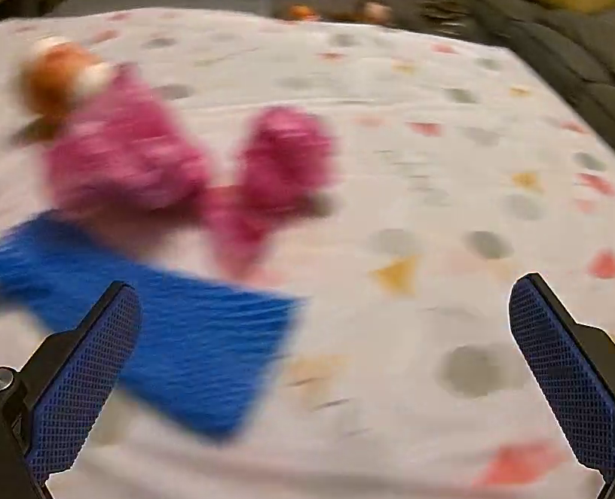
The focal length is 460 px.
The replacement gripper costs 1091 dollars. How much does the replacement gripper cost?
The replacement gripper costs 1091 dollars.
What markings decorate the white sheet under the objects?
Scattered grey spots and coloured shapes
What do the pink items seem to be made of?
They seem to be made of thin, crinkled plastic.
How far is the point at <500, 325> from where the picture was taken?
9.5 in
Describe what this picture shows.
A gripper's two jaws reach over a patterned white cloth holding a blue piece of fabric, crumpled pink items and a blurry orange and white object.
